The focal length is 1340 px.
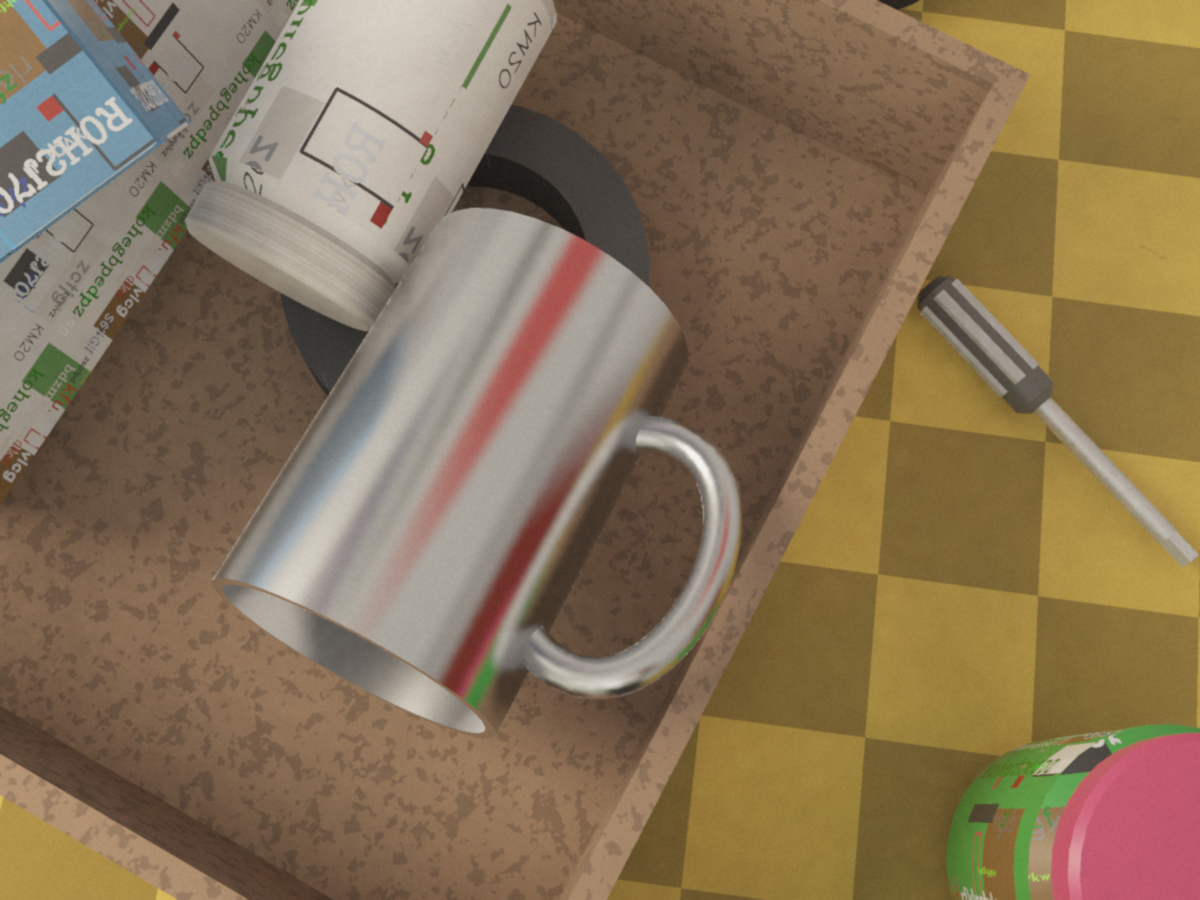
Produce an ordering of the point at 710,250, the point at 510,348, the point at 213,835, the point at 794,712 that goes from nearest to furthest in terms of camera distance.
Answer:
the point at 510,348
the point at 213,835
the point at 794,712
the point at 710,250

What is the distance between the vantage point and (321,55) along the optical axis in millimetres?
353

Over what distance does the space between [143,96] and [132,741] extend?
0.188m

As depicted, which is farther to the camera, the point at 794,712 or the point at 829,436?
the point at 794,712

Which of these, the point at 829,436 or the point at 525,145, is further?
the point at 525,145

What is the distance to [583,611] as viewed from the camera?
410mm

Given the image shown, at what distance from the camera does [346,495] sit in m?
0.305

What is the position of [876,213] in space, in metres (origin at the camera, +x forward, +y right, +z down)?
(0.446, 0.092, -0.078)

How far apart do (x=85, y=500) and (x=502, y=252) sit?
17.1 centimetres

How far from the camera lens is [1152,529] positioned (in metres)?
0.414

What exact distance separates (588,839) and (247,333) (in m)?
0.190

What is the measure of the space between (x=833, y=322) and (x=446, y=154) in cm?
14.2

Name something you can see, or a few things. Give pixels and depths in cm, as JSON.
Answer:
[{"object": "jar", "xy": [362, 142], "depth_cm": 35.1}, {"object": "mug", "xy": [482, 480], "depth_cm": 30.8}]

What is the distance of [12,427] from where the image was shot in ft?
1.236

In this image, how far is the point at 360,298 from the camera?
1.190ft

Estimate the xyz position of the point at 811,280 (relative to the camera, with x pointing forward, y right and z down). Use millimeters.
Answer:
(439, 69, -55)

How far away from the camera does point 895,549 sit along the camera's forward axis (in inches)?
16.57

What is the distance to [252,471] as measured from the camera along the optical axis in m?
0.418
